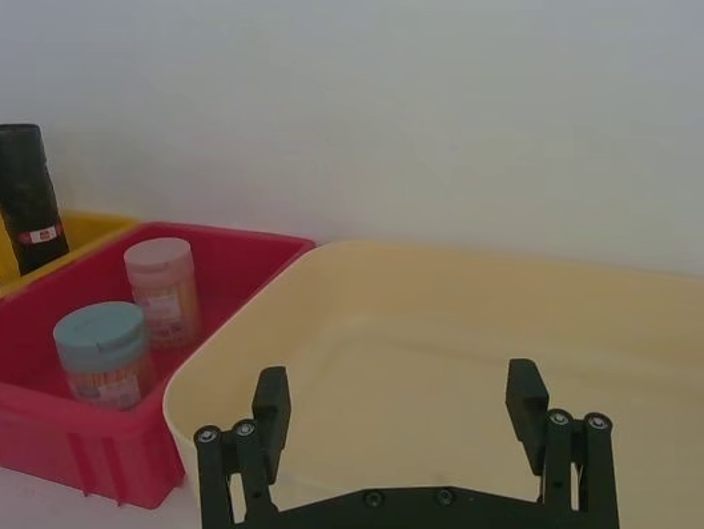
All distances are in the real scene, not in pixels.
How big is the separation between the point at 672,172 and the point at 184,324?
1.248 ft

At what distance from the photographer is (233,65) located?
0.424 m

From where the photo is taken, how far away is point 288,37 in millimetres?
401

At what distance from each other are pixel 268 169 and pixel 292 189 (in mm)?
27

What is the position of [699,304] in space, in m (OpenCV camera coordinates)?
(0.248, 0.028, 0.361)

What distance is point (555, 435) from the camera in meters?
0.141

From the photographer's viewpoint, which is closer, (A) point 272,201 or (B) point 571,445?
(B) point 571,445

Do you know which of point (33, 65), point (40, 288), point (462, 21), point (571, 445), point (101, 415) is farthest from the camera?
point (33, 65)

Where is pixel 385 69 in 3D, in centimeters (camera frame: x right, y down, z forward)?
(2.5, -14.4, 38.7)

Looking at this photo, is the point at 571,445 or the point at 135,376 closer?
the point at 571,445

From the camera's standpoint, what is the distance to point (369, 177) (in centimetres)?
42.8

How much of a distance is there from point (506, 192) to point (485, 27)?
119 millimetres

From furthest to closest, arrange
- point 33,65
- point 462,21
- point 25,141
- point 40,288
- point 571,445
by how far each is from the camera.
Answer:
point 33,65
point 25,141
point 40,288
point 462,21
point 571,445

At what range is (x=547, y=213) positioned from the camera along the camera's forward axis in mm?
393

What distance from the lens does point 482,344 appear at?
1.380 ft

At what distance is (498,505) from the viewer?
108 millimetres

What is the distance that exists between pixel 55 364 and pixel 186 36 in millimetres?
280

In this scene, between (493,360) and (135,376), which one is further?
(493,360)

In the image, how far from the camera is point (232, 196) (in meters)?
0.479

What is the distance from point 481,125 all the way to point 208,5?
23.2 cm

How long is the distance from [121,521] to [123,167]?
331 mm

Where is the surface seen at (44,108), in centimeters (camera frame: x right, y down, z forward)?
(-29.3, -14.9, 50.8)

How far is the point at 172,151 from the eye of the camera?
1.573 ft
